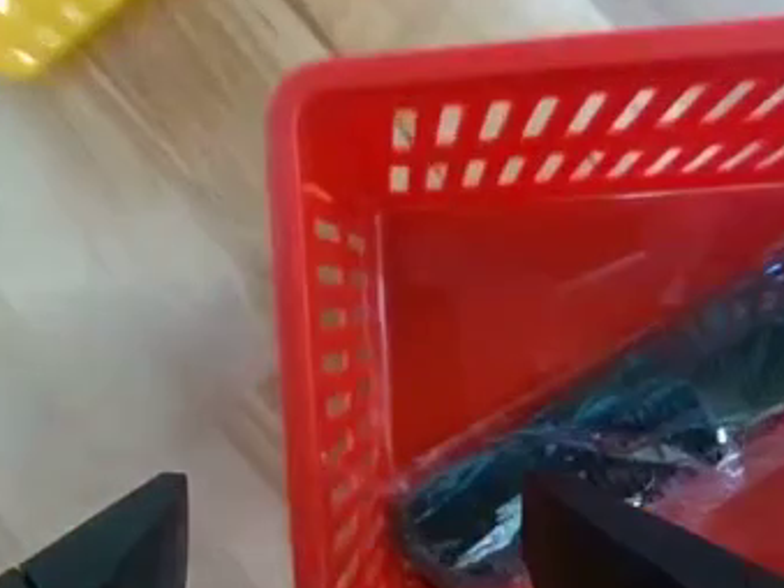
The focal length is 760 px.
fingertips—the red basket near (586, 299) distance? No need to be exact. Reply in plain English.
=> Distance from the claw tips to the red basket near (586, 299) is estimated at 8 cm.
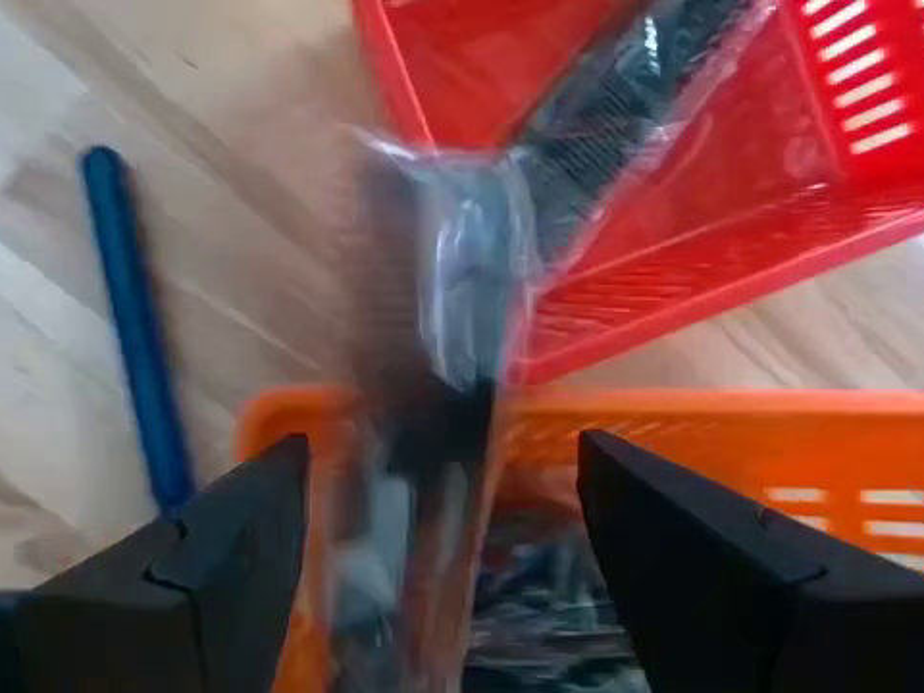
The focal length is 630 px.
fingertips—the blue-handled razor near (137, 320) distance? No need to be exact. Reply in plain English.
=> Distance from the claw tips to the blue-handled razor near (137, 320) is estimated at 9 cm.
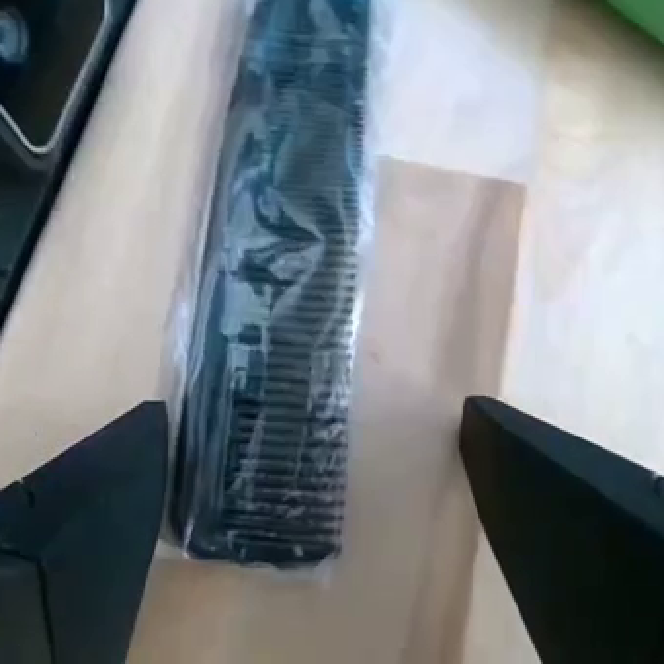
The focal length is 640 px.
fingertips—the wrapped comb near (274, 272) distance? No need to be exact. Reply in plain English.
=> Distance from the claw tips to the wrapped comb near (274, 272) is estimated at 3 cm.
